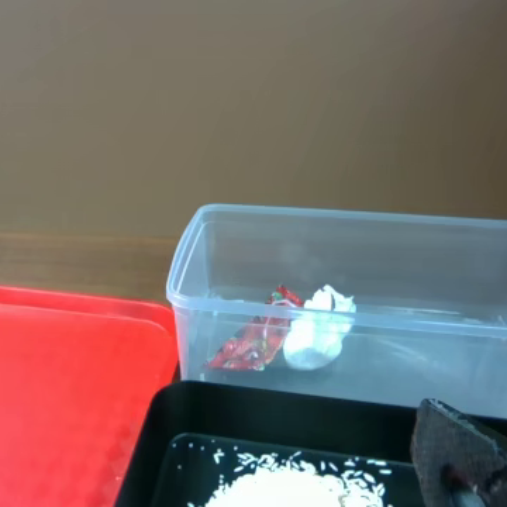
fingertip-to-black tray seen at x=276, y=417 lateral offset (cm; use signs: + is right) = +5.6
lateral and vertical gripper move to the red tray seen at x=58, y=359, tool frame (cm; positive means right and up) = (-11.9, -17.9)
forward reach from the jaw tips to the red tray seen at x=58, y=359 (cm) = 25.0
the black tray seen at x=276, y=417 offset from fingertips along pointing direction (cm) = 16.4
